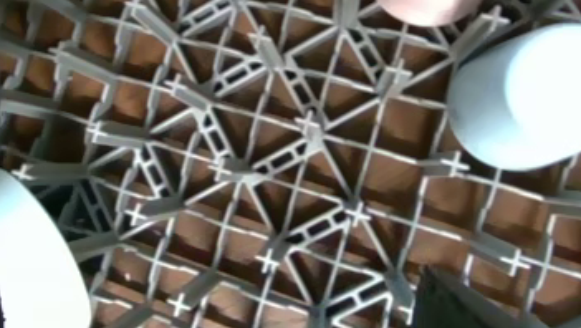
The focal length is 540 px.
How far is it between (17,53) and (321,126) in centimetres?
23.3

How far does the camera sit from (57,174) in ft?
1.131

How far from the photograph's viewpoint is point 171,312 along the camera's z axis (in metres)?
0.372

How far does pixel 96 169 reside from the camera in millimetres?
373

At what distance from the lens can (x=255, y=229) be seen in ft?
1.196

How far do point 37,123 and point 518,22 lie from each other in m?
0.338

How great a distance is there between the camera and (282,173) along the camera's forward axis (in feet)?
1.191

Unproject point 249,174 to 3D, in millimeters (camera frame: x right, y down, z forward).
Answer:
(-28, 7, 356)

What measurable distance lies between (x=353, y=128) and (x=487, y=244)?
0.343 feet

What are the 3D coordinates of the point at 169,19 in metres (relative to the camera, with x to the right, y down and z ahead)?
(-0.087, -0.105, 0.374)

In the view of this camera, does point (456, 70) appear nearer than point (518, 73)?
No

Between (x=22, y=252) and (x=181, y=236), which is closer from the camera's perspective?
(x=22, y=252)

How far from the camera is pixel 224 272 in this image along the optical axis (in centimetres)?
36.8

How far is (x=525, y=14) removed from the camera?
349 millimetres

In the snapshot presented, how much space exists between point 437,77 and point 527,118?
0.104 metres

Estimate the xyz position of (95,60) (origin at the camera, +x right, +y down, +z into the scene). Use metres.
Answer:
(-0.143, -0.075, 0.373)

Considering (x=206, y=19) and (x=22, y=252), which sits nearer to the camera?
(x=22, y=252)

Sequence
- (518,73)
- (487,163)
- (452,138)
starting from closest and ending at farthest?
(518,73), (487,163), (452,138)

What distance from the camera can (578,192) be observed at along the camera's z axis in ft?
1.109

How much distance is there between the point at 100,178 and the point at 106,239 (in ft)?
0.142

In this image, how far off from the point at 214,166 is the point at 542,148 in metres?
0.190

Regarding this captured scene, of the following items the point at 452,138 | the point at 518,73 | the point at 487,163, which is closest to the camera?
the point at 518,73

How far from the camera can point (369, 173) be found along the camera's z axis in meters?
0.361
